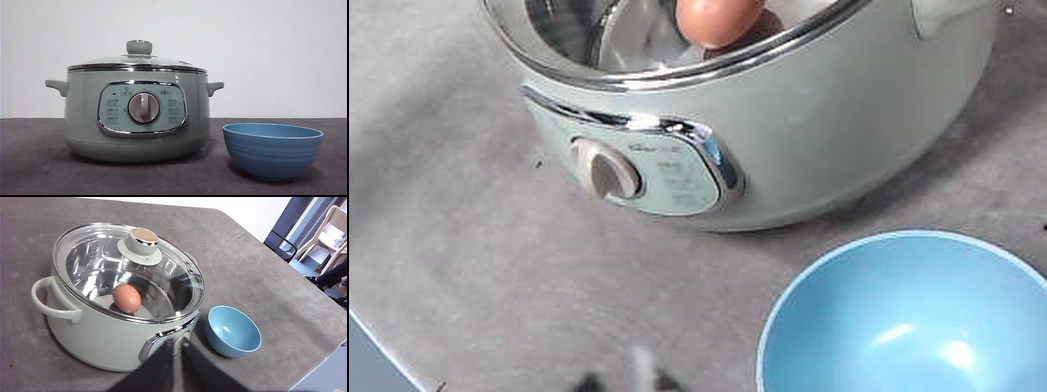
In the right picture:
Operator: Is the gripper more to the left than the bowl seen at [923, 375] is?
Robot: yep
